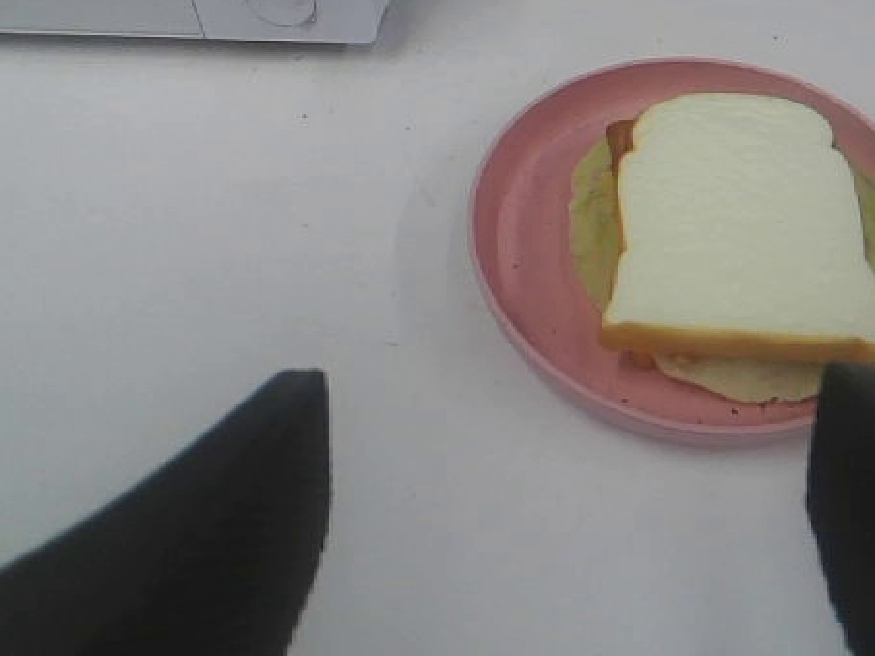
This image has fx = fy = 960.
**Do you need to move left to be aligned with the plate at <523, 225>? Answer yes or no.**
yes

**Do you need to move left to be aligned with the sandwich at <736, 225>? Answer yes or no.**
no

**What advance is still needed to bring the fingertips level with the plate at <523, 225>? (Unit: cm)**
32.0 centimetres

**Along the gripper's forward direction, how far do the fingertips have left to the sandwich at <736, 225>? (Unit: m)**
0.265 metres

